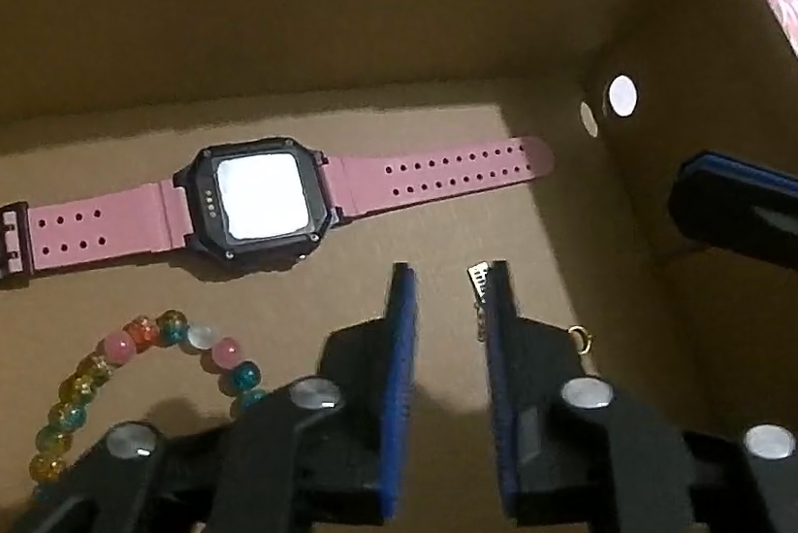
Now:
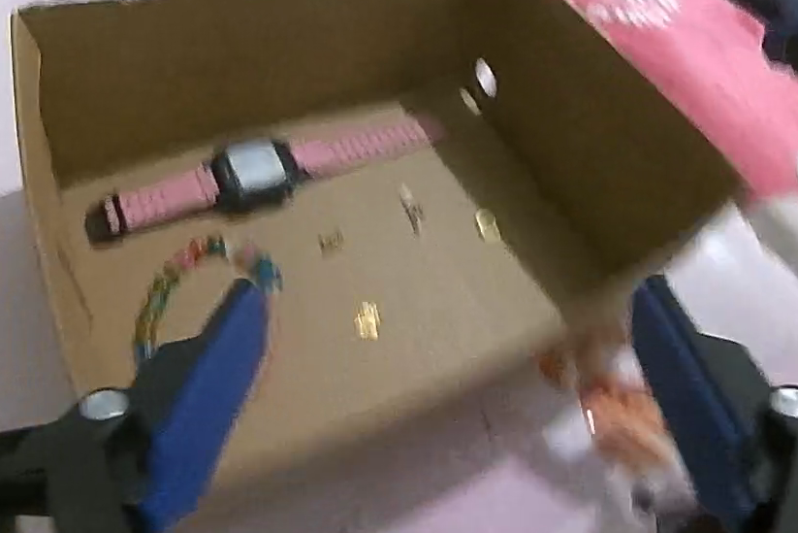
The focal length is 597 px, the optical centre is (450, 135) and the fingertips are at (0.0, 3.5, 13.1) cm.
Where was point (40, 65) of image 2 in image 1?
out of view
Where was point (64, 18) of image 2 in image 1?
out of view
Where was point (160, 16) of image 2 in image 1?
out of view
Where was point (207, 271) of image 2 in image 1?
[156, 371]
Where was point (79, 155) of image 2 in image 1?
out of view
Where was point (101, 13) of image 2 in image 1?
out of view
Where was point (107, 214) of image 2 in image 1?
[5, 236]
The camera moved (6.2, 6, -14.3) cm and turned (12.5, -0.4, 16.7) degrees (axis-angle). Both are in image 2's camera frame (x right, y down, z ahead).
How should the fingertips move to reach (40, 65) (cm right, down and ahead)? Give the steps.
In image 1: out of view, so can't triangulate
Estimated depth ≈ 23.2 cm
Right of the camera ≈ -19.4 cm
Down from the camera ≈ -3.3 cm
Offset = (right, down, depth) − fingertips = (-19.4, -3.3, 23.2) − (0.0, 3.5, 13.1) = (-19.4, -6.8, 10.1) cm
Between the fingers? no
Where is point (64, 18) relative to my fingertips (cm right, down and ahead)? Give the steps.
In image 1: out of view, so can't triangulate
Estimated depth ≈ 23.4 cm
Right of the camera ≈ -18.1 cm
Down from the camera ≈ -5.5 cm
Offset = (right, down, depth) − fingertips = (-18.1, -5.5, 23.4) − (0.0, 3.5, 13.1) = (-18.1, -9.0, 10.3) cm
Between the fingers? no
